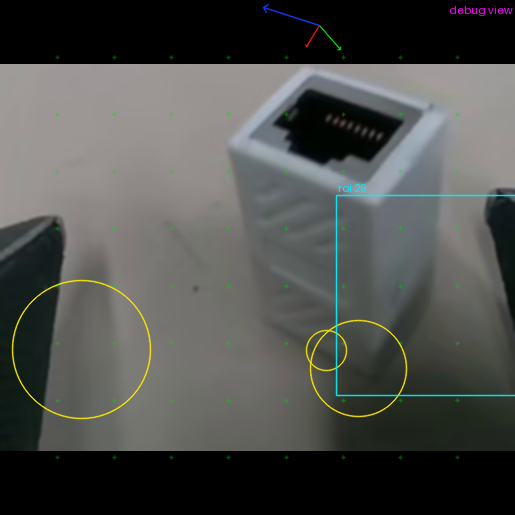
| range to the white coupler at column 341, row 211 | 8.1 cm |
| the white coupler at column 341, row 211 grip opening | 2.7 cm |
